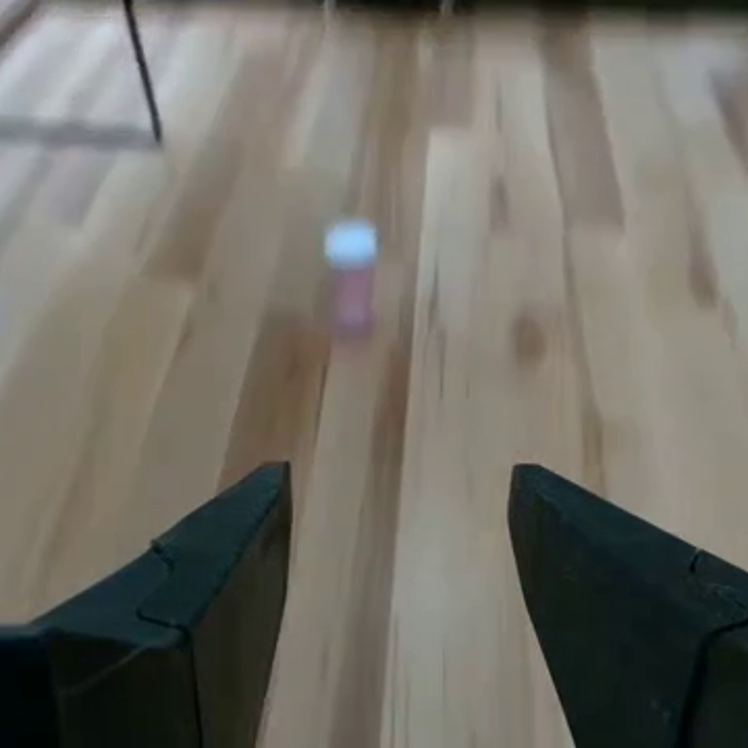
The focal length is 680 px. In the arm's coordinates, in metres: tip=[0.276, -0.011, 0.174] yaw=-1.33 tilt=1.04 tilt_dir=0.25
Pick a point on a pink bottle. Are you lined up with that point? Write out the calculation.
Pink bottle: at (350, 242)
Where the gripper would land if lowered vertically: (390, 745)
Gap right in the image ≈ -0.014 m
Gap up in the image ≈ 0.212 m
Image right, in the arm's axes = (cos(yaw), sin(yaw)) = (cos(-1.33), sin(-1.33)) = (0.238, -0.971)
Image up, in the arm's axes = (-sin(yaw), cos(yaw)) = (0.971, 0.238)
Move = gap right × image right + gap up × image up = -0.014 × (0.238, -0.971) + 0.212 × (0.971, 0.238) = (0.203, 0.064) m
New position = tip + move = (0.276, -0.011) + (0.203, 0.064) = (0.479, 0.053) m
Distance to move = √(0.203² + 0.064²) = 0.213 m
Lined up (within 0.02 m)? 0.213 ≥ 0.02, so no
